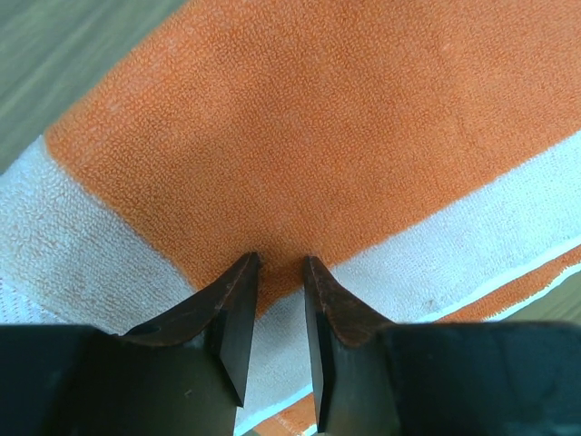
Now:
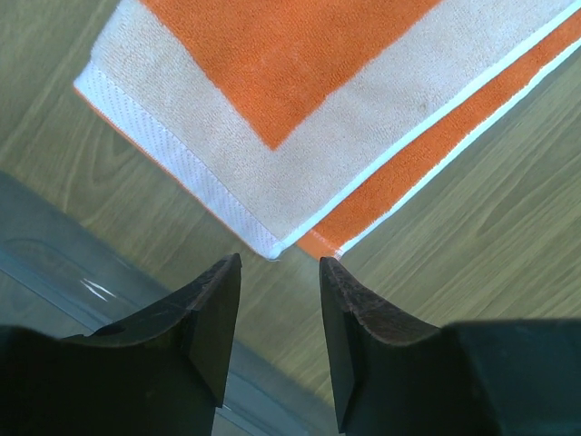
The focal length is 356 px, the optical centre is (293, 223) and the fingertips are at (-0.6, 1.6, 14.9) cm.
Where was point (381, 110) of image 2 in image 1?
[378, 300]
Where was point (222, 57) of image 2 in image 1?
[179, 224]
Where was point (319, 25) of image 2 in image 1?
[316, 199]
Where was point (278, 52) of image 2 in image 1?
[257, 224]
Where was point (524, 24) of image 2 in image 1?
[560, 232]
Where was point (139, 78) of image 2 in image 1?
[41, 271]
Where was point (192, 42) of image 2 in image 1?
[136, 212]
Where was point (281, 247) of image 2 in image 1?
out of view
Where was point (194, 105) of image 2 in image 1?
[129, 288]
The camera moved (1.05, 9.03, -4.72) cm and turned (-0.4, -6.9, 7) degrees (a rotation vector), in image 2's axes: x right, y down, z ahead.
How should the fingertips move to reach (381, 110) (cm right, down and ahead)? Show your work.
Same point in image 1: (378, 300)
Lens distortion: small
Without the rotation = (378, 300) rotated by (0.4, 6.9, -7) degrees = (434, 286)
Disparity in y = 286 - 110 = 176 px
Pixels from centre = 286 - 223 = 63 px
Depth = (focal length · move down - pixels from centre · move ahead) / disparity = (356 · 9.03 - 63 · (-4.72)) / 176 = (3214.68 - (-297.36)) / 176 = 3512.04 / 176 = 20.0 cm
Right of the camera = (x - centre x) · depth / focal length = (381 - 293) · 20.0 / 356 = 4.9 cm
Down from the camera = (y - centre y) · depth / focal length = (110 - 223) · 20.0 / 356 = -6.3 cm
Offset = (right, down, depth) - fingertips = (4.9, -6.3, 20.0) - (-0.6, 1.6, 14.9) = (5.5, -7.9, 5.1) cm
Is that point where the fingertips would close? no
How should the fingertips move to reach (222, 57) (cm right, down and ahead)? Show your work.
Same point in image 1: (179, 224)
Lens distortion: small
Without the rotation = (179, 224) rotated by (0.4, 6.9, -7) degrees = (225, 232)
Disparity in y = 232 - 57 = 175 px
Pixels from centre = 232 - 223 = 9 px
Depth = (focal length · move down - pixels from centre · move ahead) / disparity = (356 · 9.03 - 9 · (-4.72)) / 175 = (3214.68 - (-42.48)) / 175 = 3257.16 / 175 = 18.6 cm
Right of the camera = (x - centre x) · depth / focal length = (222 - 293) · 18.6 / 356 = -3.7 cm
Down from the camera = (y - centre y) · depth / focal length = (57 - 223) · 18.6 / 356 = -8.7 cm
Offset = (right, down, depth) - fingertips = (-3.7, -8.7, 18.6) - (-0.6, 1.6, 14.9) = (-3.1, -10.3, 3.7) cm
Is that point where the fingertips would close? no
